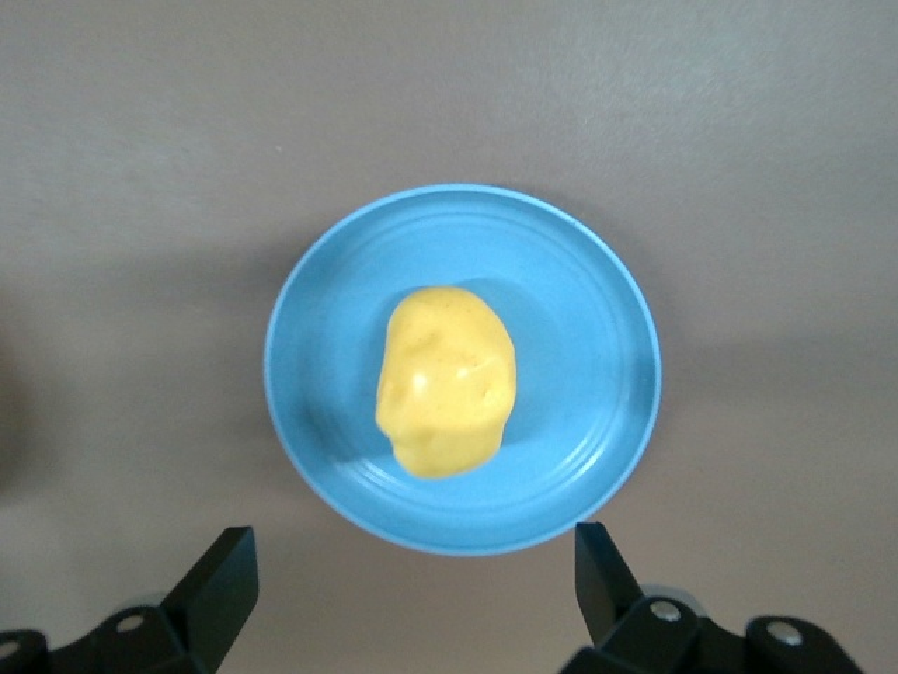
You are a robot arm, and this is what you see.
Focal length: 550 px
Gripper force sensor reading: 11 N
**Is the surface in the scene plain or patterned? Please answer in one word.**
Plain

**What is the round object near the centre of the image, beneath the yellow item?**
It is a blue plate.

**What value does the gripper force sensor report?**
It reports 11 N.

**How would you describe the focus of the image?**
The image is slightly soft rather than perfectly sharp.

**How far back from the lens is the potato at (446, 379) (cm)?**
23.9

